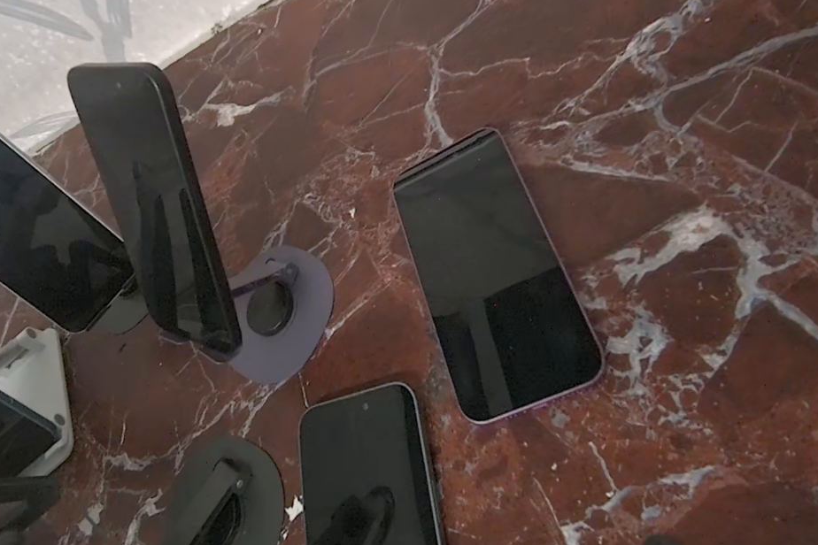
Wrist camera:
Operator: Report the depth value at the phone seen at [521, 354]. A rough figure will do.
Robot: Relative to the camera, the phone seen at [521, 354] sits at a depth of 29 cm.
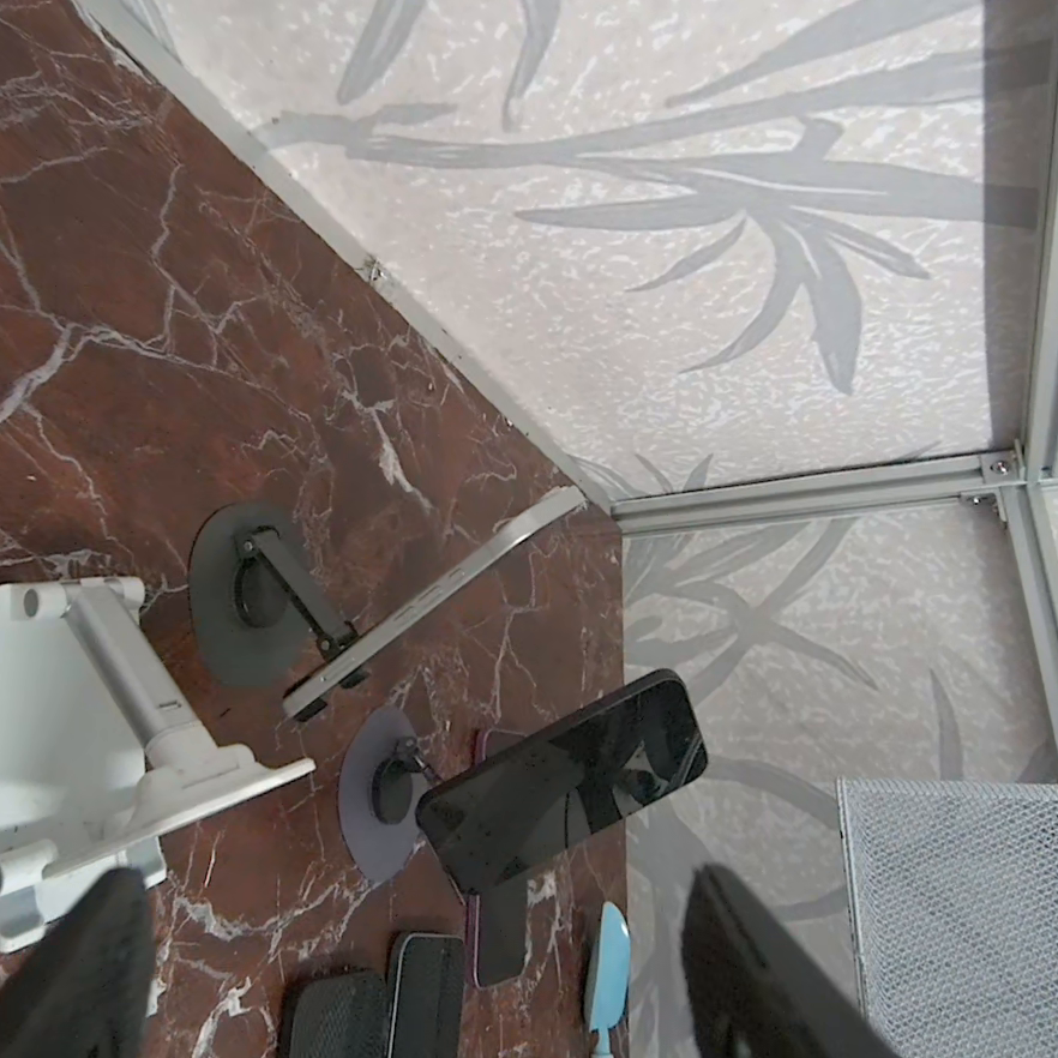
Operator: Report the depth value at the phone seen at [612, 758]. A rough figure will do.
Robot: Relative to the camera, the phone seen at [612, 758] sits at a depth of 41 cm.
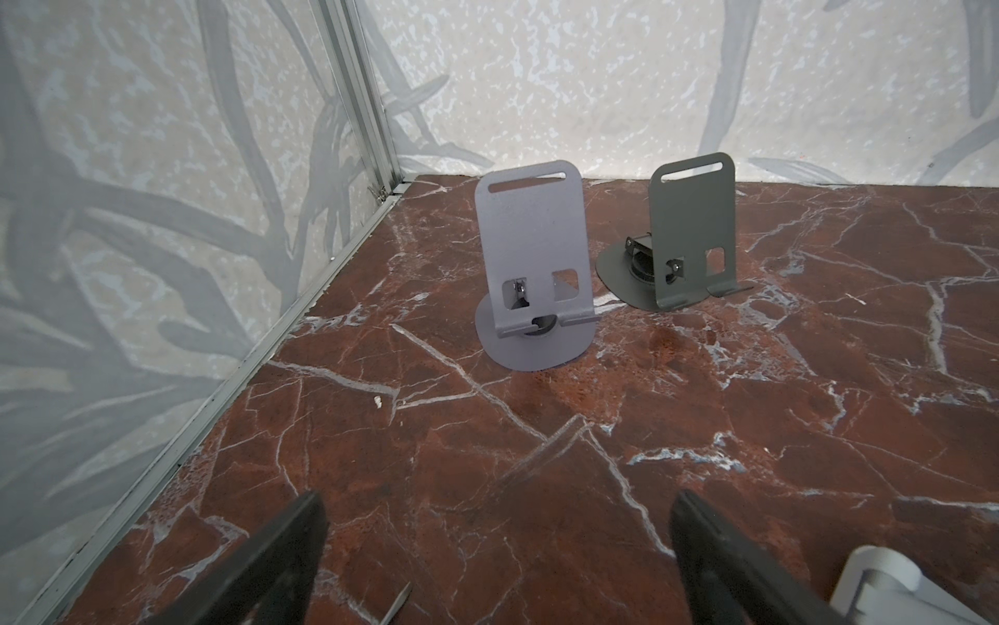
Operator: Report the depth value at the grey stand seen at [522, 261]. A rough figure will do.
Robot: Relative to the camera, the grey stand seen at [522, 261] sits at a depth of 19 cm.
